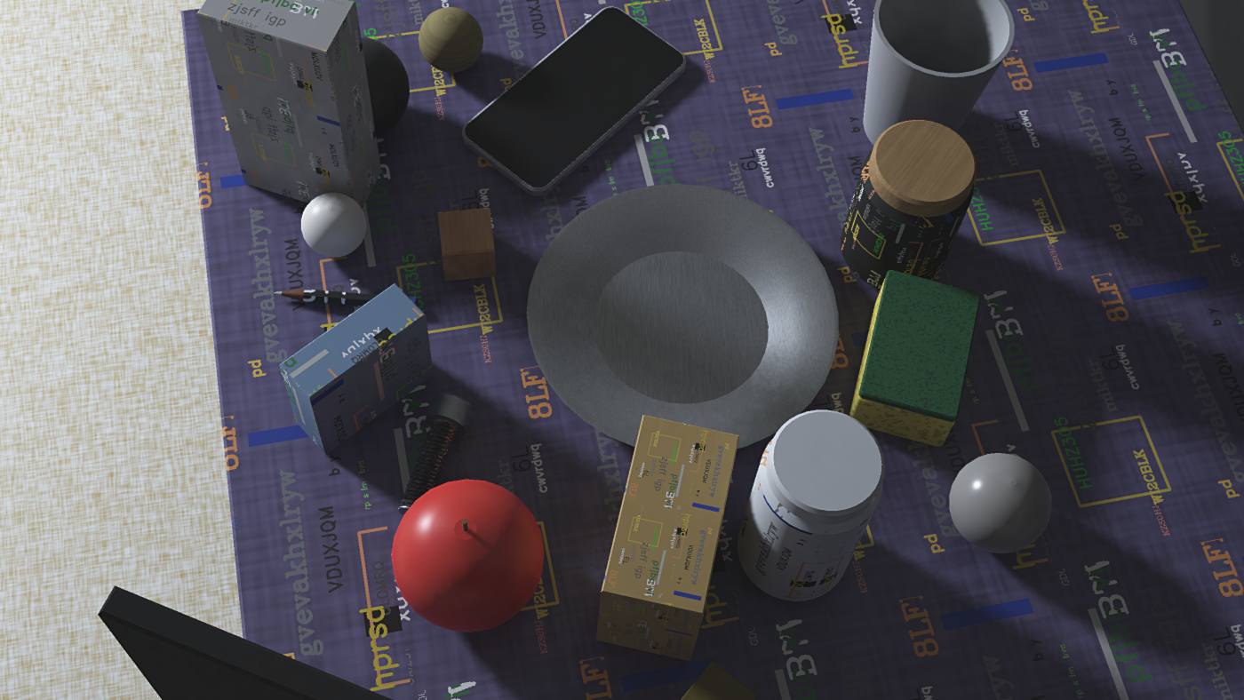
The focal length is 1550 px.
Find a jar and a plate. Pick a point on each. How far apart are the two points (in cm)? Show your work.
Jar: pixel (908, 202), depth ~ 89.3 cm
Plate: pixel (682, 314), depth ~ 95.9 cm
Gap in the image plane ~ 14.2 cm
Depth gap = 95.9 - 89.3 = 6.6 cm
Straight-line distance = sqrt(gap in the image plane**2 + depth gap**2) = sqrt(14.2**2 + 6.6**2) = 15.7 cm
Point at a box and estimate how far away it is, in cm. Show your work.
Pixel: (294, 94)
Opposite edges: (225, 113), (369, 91)
Size in pixels = sqrt((369 - 225)**2 + (113 - 91)**2) = 146 px
Physical size ~ 8.9 cm
Depth = focal length * physical size / size in pixels = 1550 * 8.9 / 146 = 94.5 cm
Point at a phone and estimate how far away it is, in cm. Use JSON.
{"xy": [573, 100], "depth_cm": 102.8}
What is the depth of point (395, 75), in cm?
97.5
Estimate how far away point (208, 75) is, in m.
1.034
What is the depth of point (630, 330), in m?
0.952
